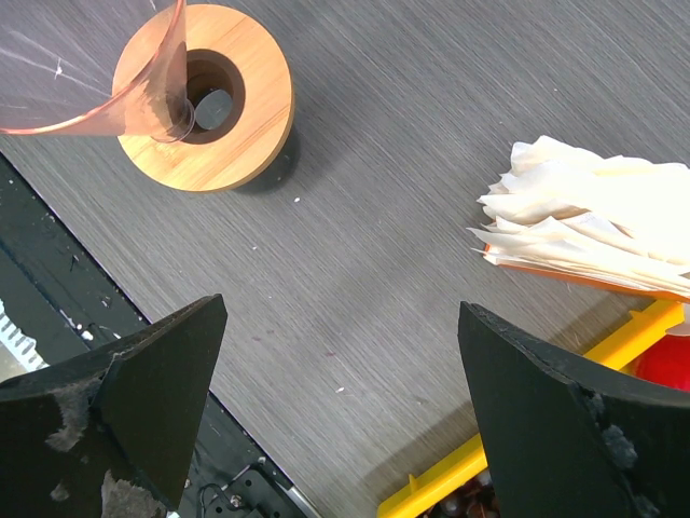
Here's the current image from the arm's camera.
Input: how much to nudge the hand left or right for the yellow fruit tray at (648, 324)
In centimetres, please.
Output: Just about 24.1 centimetres right.
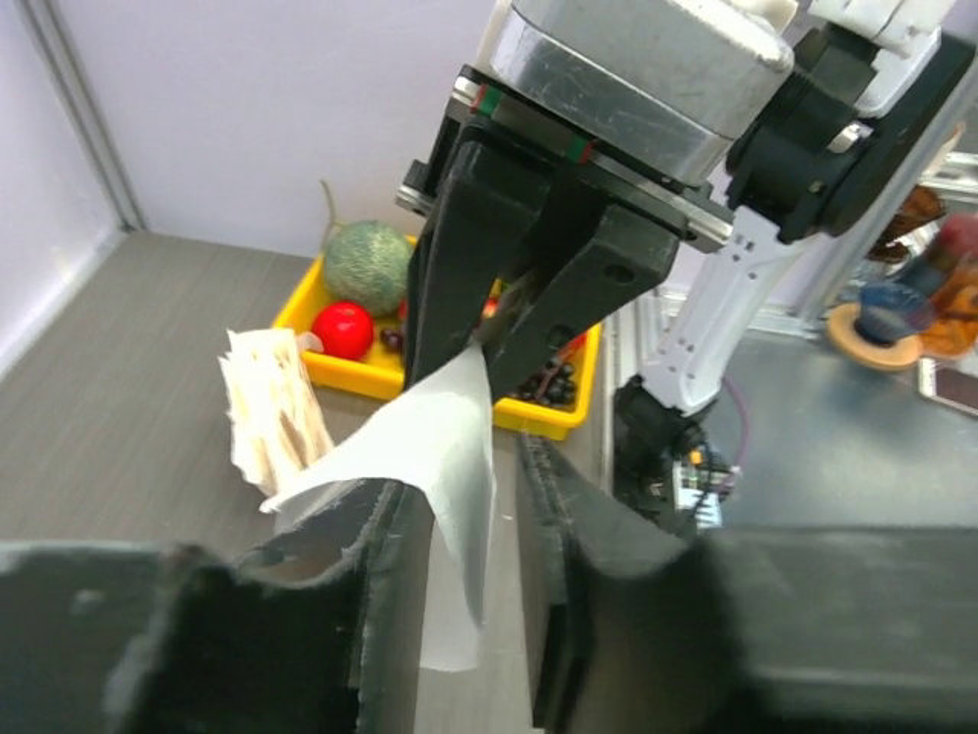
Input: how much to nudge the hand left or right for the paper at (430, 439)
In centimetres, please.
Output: Just about 1.0 centimetres left.
